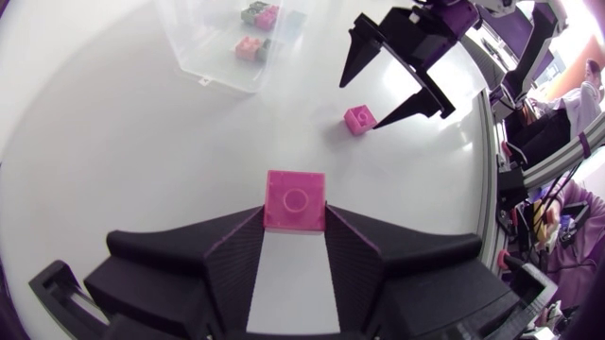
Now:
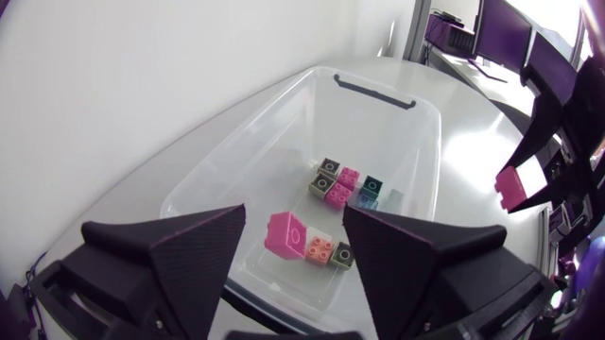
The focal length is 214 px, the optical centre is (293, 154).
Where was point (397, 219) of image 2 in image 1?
on the gripper
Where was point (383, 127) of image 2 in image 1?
out of view
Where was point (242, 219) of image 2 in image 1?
on the gripper
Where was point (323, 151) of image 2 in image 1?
out of view
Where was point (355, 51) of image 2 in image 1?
out of view
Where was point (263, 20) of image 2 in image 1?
out of view
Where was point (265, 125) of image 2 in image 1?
out of view
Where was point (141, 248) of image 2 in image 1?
on the gripper
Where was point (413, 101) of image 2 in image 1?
out of view
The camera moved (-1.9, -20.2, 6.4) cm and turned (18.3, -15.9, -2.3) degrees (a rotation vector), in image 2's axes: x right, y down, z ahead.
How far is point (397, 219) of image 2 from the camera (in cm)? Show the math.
In image 1: it moves with the camera, so can't triangulate
Depth ≈ 6.7 cm
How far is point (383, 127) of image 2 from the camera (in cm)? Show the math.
In image 1: out of view, so can't triangulate
Depth ≈ 29.7 cm
